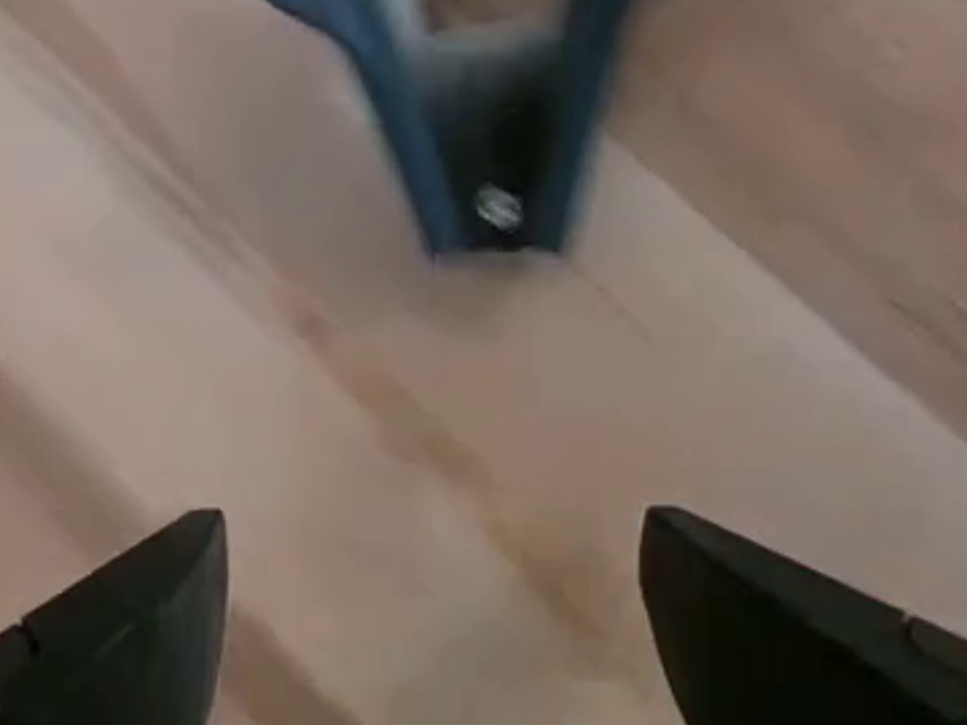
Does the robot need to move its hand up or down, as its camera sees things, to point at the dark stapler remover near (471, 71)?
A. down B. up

B.

